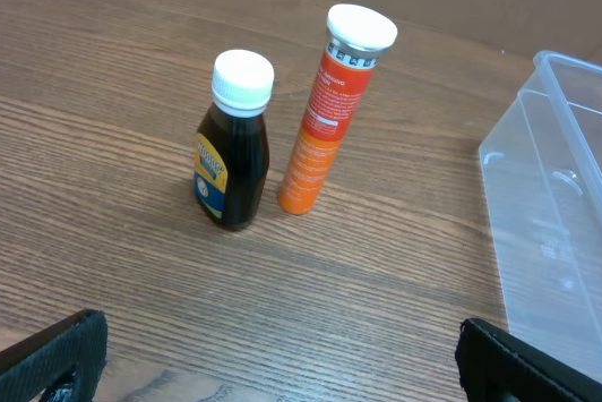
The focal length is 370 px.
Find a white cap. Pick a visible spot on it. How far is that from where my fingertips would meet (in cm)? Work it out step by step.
Where the fingertips would meet: at (277, 331), depth ≈ 9.5 cm
White cap: at (243, 83), depth ≈ 17.2 cm
Ahead = object depth - fingertip depth = 17.2 - 9.5 = 7.7 cm
Right of the fingertips ≈ -1.6 cm
Down from the fingertips ≈ -8.9 cm
Straight-line distance = √(ahead² + right² + down²) = √(7.7² + (-1.6)² + (-8.9)²) = 11.9 cm
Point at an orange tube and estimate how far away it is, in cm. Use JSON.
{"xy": [330, 110], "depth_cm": 19.9}
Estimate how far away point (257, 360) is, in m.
0.203
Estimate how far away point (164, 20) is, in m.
0.402
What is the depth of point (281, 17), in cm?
46.3
